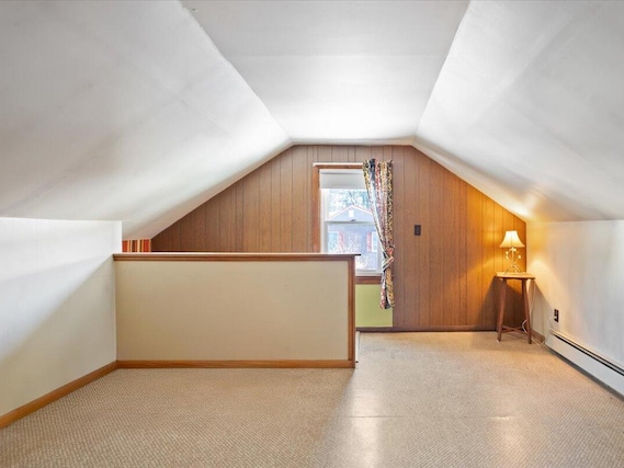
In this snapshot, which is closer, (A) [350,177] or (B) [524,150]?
(B) [524,150]

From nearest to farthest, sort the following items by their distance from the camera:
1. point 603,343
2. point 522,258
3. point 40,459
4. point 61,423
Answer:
point 40,459 < point 61,423 < point 603,343 < point 522,258

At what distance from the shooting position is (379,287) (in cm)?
531

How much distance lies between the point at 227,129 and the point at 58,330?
1.85 m

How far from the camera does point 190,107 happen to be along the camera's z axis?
9.21 ft

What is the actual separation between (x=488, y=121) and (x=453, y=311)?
2.78 metres

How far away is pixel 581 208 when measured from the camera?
362 cm

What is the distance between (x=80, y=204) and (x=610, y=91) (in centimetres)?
306

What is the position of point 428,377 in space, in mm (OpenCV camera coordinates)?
(891, 1103, 3677)

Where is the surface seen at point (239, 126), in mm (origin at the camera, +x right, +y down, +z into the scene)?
(-556, -825, 3646)

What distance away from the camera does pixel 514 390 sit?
3.36 meters

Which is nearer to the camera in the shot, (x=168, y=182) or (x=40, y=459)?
(x=40, y=459)

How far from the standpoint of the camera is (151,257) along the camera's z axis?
399 centimetres

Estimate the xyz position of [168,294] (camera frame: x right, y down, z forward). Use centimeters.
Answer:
(-122, 51, 401)

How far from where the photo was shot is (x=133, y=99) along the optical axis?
7.65ft

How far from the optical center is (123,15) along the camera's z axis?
176 centimetres

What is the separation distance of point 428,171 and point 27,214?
12.9 ft

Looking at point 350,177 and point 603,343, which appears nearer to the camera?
point 603,343

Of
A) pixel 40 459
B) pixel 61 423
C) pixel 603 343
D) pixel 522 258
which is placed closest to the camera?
pixel 40 459

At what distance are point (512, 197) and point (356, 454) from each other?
10.2ft

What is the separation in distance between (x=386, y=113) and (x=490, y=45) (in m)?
1.80

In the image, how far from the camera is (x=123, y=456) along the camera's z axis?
2.43m

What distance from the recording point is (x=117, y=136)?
8.49 feet
